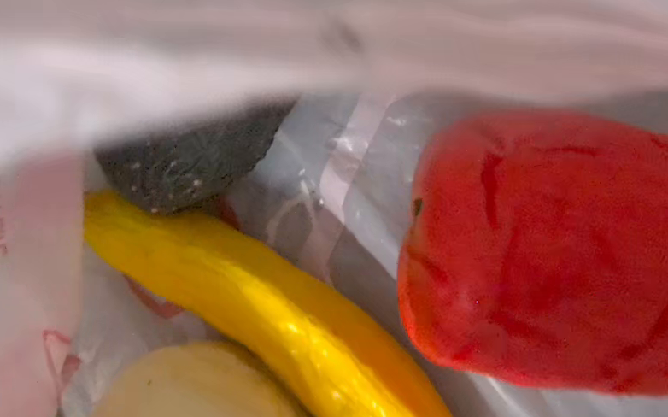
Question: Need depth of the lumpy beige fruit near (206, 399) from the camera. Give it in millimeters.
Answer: 154 mm

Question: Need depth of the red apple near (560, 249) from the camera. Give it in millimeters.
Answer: 128 mm

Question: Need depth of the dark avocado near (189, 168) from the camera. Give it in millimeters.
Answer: 160 mm

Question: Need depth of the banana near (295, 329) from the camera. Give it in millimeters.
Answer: 169 mm

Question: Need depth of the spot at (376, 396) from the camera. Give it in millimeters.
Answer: 168 mm

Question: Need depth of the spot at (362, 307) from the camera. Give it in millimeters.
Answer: 189 mm

